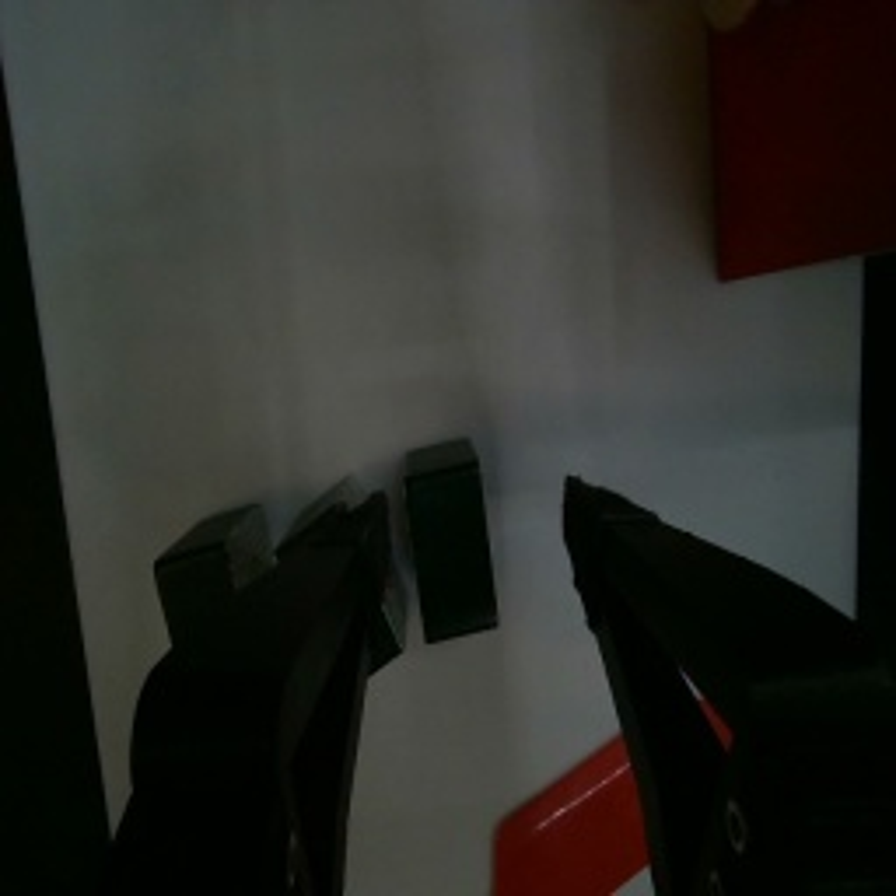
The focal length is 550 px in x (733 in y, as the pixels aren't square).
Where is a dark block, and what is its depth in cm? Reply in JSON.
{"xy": [442, 484], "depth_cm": 14.8}
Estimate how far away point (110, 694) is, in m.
0.181
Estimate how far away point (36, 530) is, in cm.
17.4
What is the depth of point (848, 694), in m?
0.071
